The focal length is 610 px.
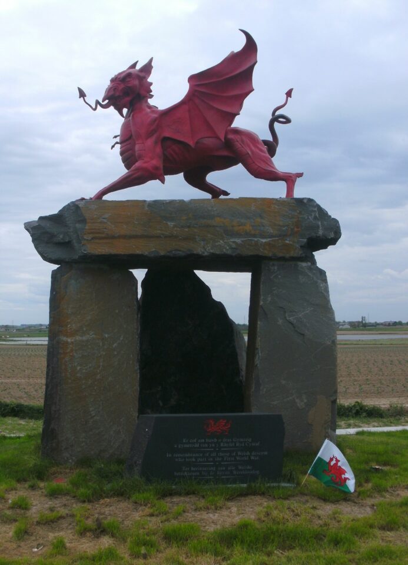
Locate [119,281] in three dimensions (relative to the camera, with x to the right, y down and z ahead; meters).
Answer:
(-0.80, -0.01, 5.82)

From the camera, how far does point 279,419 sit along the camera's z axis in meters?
4.69

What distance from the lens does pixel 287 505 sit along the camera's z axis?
4.29m

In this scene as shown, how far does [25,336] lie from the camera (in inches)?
2393

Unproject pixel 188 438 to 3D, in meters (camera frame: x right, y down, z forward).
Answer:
(-0.12, 1.17, 4.57)

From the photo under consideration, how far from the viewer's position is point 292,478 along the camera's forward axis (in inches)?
189

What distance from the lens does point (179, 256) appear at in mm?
5664

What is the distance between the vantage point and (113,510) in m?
4.23

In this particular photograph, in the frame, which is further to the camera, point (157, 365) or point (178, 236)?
point (157, 365)

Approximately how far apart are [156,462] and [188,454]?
242 mm

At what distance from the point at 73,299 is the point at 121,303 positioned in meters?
0.45

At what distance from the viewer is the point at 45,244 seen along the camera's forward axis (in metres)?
5.75

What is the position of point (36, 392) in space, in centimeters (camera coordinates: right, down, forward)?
(-347, 228, 1262)

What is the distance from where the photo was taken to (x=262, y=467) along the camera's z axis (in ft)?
15.4

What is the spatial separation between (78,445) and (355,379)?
10.9 metres

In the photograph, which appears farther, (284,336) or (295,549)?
(284,336)

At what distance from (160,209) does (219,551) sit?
3147mm

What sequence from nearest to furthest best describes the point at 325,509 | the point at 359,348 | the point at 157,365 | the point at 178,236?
the point at 325,509
the point at 178,236
the point at 157,365
the point at 359,348

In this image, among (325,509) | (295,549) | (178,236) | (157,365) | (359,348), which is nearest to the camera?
(295,549)

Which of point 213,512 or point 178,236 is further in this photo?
point 178,236

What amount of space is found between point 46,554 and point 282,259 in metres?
3.38

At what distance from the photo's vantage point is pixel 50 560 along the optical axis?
3439mm

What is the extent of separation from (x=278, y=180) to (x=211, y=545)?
12.1ft
